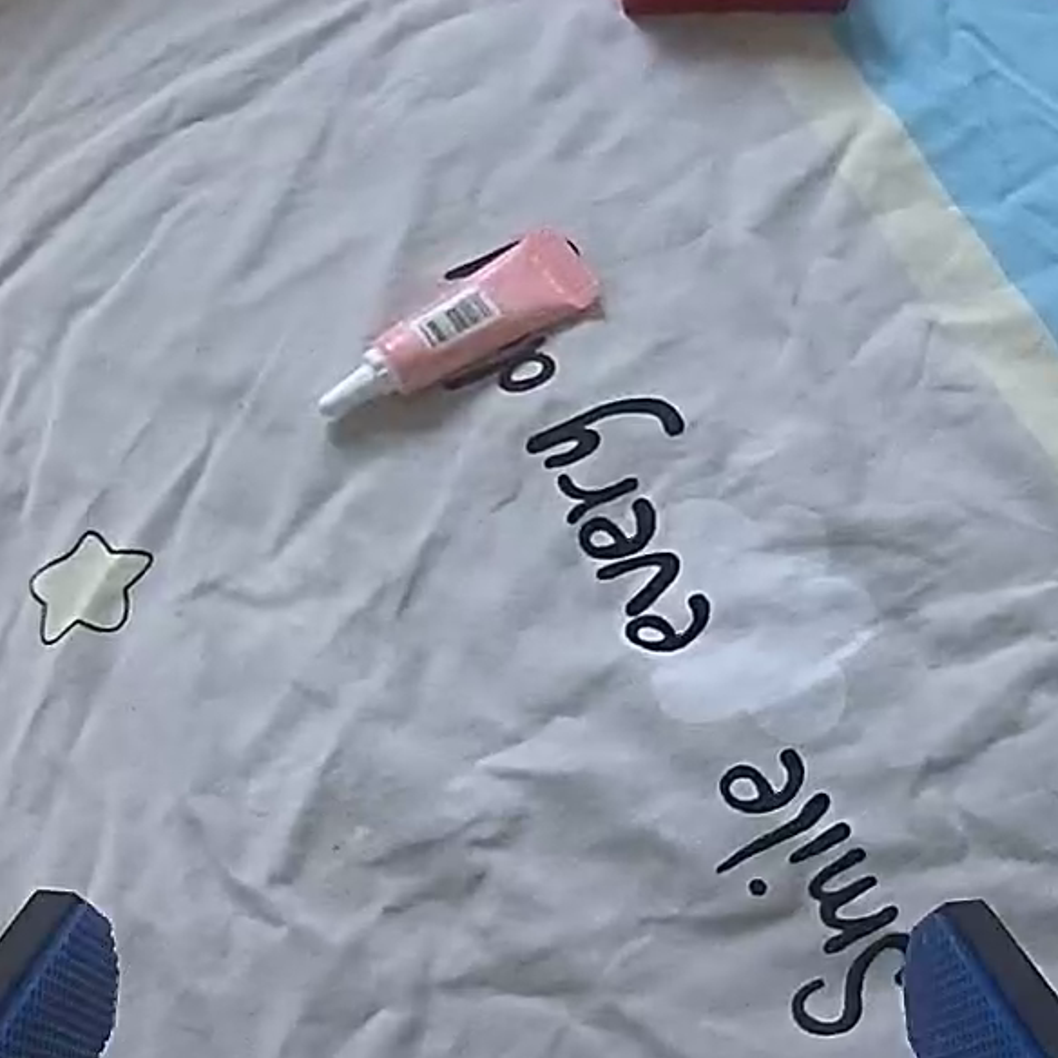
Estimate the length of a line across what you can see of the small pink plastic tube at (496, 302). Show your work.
Real size ≈ 6.7 cm
Edge pixels: (350, 371), (585, 261)
Apparent size = √((585 − 350)² + (371 − 261)²) = 259 px
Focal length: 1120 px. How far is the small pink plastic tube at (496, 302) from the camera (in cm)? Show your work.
Distance from the camera = focal length × real size ÷ apparent size = 1120 × 6.7 ÷ 259 = 29.0 cm
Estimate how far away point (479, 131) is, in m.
0.29
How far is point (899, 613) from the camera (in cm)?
25.3
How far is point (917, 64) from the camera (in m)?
0.29
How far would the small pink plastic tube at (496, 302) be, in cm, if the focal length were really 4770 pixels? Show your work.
Distance from the camera = focal length × real size ÷ apparent size = 4770 × 6.7 ÷ 259 = 123.4 cm
